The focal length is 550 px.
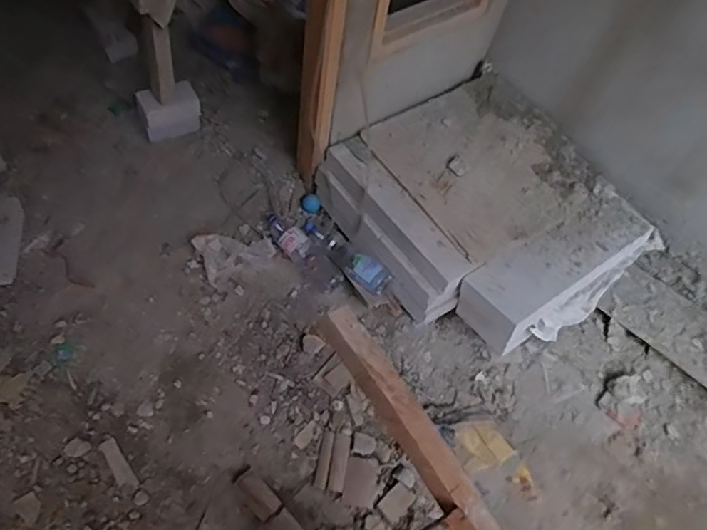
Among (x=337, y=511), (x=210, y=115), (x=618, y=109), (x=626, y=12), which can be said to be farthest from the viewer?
(x=210, y=115)

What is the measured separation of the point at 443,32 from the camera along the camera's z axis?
5.762 feet

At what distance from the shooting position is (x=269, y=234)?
5.958 ft

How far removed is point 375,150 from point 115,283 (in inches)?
36.25

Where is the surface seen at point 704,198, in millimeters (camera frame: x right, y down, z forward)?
(1017, -194, 1668)

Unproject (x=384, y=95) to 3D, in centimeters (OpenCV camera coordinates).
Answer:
(9.7, -54.5, 177.3)

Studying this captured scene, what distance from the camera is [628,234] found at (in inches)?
65.79

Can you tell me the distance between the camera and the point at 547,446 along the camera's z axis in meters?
1.536

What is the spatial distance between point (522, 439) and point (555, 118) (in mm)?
1058

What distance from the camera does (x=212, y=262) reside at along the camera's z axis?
5.575 feet

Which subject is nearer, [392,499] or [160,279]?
[392,499]

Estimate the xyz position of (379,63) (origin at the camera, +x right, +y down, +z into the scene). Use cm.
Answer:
(7.5, -60.2, 164.6)

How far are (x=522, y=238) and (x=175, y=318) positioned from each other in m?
1.068

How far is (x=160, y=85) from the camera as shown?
1913 millimetres

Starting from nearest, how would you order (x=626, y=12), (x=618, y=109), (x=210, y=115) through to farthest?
(x=626, y=12) < (x=618, y=109) < (x=210, y=115)

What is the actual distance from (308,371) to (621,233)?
1.004 m

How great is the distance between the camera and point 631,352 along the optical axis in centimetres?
173.6

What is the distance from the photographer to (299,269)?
5.880 feet

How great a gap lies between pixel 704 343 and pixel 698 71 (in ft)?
2.536

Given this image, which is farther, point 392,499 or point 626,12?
point 626,12

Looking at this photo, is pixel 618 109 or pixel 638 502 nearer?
pixel 638 502

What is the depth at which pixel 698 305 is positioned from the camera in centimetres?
179.4

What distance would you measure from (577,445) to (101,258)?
1518 millimetres
